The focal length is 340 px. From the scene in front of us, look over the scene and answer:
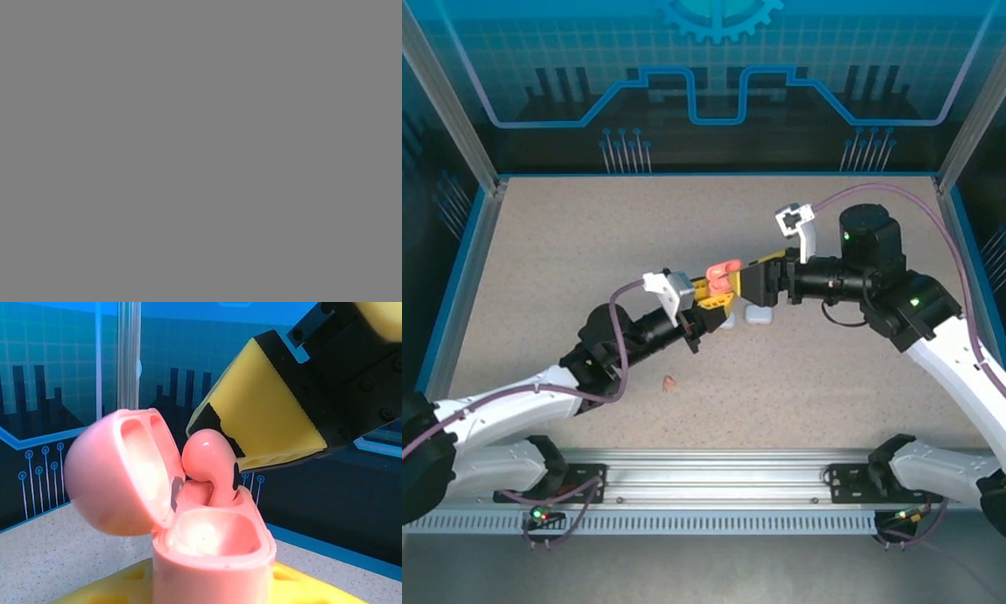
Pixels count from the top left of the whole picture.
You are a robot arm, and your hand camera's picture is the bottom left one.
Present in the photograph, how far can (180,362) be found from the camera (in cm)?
77.0

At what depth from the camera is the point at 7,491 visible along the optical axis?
2.130ft

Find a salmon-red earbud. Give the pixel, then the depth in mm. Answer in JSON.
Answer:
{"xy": [212, 460], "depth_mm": 98}

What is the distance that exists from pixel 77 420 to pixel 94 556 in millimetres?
316

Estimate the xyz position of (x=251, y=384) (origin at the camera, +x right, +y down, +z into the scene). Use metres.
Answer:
(0.021, -0.028, 0.138)

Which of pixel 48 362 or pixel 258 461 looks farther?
pixel 48 362

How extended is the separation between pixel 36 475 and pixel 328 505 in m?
0.59

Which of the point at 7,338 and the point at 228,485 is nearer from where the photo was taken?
the point at 228,485

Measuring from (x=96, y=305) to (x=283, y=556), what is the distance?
2.096 ft

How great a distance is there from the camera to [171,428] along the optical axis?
826 millimetres

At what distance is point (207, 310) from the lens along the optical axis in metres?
0.71

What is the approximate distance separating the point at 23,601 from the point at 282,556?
0.42 metres

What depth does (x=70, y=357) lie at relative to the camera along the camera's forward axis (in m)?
0.70

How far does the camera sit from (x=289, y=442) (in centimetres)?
13.7

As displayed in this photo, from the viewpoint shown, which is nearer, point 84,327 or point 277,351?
point 277,351

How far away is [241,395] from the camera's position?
0.439ft

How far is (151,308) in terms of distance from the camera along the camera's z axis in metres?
0.77

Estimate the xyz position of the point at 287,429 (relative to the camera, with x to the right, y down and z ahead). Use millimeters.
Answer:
(35, -10, 138)
